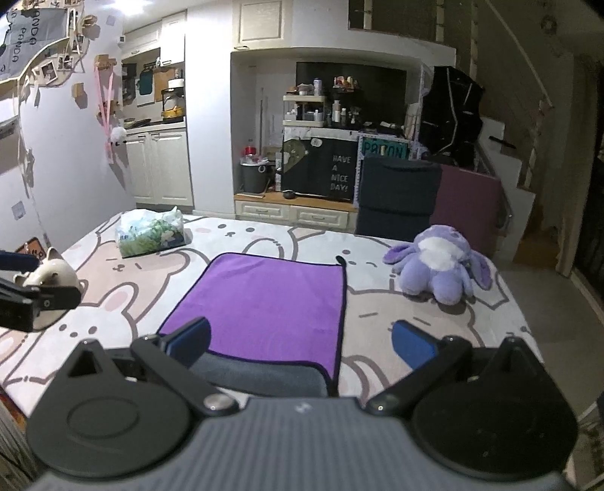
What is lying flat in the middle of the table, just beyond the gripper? It is a purple cloth or mat with a dark border.
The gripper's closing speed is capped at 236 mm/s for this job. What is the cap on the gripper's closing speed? The closing speed is capped at 236 mm/s.
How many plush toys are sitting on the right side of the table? There is one plush toy on the right side of the table.
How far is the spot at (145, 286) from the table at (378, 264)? Looks like 51 centimetres.
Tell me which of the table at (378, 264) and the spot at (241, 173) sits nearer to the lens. Looks like the table at (378, 264).
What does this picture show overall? A robot's gripper faces a table with a cartoon animal cloth, a purple mat, a plush toy and a plastic package, with a kitchen area and stairs behind.
